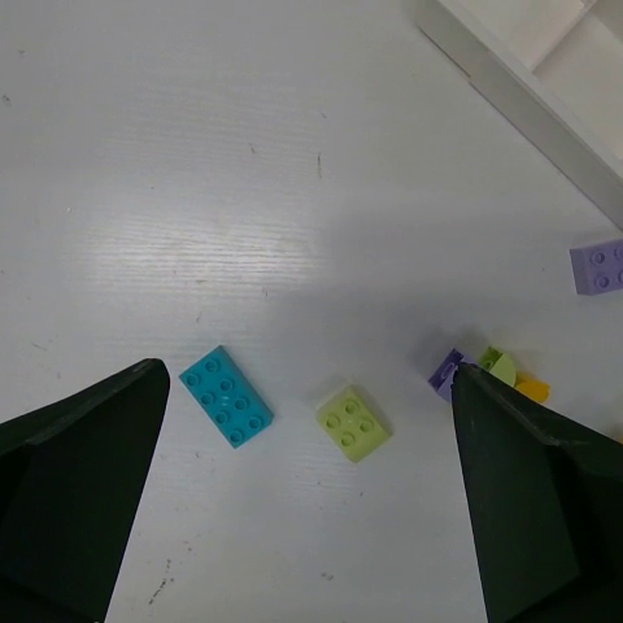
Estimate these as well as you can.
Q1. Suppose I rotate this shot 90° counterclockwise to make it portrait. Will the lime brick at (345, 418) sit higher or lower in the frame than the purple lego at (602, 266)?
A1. lower

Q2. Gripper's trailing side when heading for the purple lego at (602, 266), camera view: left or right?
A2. left

